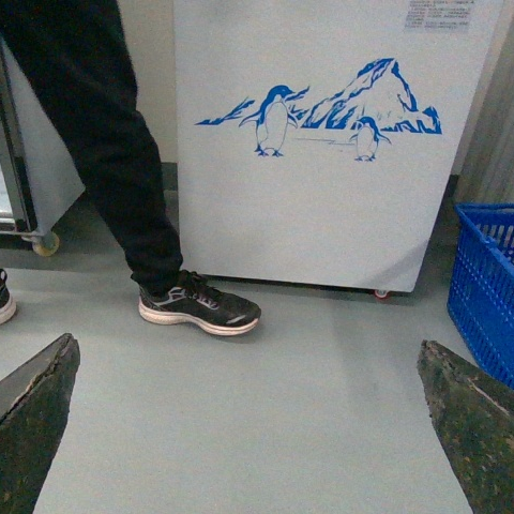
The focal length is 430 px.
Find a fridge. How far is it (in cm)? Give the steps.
Pixel: (317, 140)
Edges: (178, 146), (457, 146)
Span in the image = 457 - 178 = 279 px
Real span ≈ 52.0 cm
Distance from the camera = focal length × real span / span in the image = 430 × 52.0 / 279 = 80.1 cm
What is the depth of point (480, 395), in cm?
7.9
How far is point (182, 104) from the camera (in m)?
0.817
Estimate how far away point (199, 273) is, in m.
1.008
